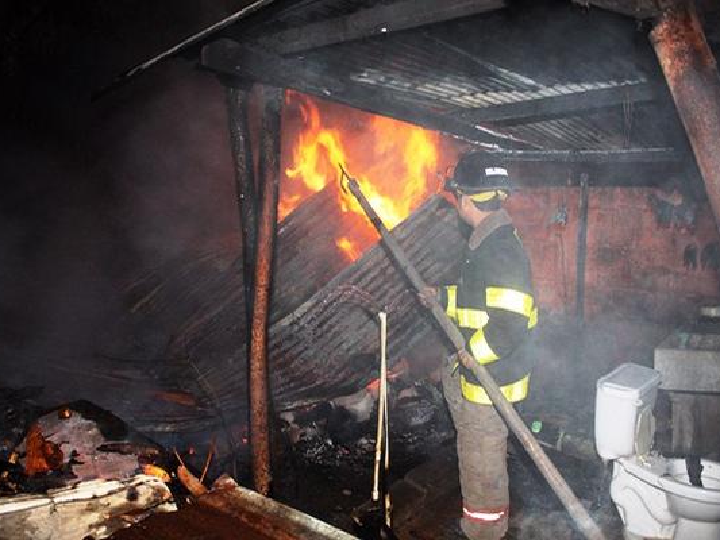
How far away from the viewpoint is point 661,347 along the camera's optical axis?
18.3ft

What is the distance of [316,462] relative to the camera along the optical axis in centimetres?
579

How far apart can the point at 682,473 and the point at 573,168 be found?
16.0 ft

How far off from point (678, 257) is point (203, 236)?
802 centimetres

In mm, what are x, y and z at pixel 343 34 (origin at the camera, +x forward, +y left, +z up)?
(3291, 110, 1565)

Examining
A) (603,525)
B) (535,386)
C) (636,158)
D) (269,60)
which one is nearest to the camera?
(269,60)

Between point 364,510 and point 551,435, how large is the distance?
2582mm

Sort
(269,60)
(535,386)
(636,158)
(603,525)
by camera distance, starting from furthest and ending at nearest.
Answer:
(535,386), (636,158), (603,525), (269,60)

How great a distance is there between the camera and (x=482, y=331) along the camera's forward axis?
3843 millimetres

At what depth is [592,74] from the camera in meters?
4.16

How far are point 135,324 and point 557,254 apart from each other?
22.7 ft

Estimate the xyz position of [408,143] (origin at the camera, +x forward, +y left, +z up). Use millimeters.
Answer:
(9597, -932, 2435)

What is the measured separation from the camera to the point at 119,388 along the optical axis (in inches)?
240

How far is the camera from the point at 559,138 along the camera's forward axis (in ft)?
21.9

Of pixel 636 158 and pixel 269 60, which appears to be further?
pixel 636 158

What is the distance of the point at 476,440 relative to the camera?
417 centimetres

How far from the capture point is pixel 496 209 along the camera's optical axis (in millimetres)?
4167

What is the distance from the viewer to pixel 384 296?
7355 millimetres

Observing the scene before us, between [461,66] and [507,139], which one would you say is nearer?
[461,66]

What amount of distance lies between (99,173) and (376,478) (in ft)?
26.1

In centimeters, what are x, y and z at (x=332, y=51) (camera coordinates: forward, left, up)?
(380, 21, 168)

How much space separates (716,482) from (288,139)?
828 centimetres

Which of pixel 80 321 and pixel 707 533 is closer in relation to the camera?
pixel 707 533
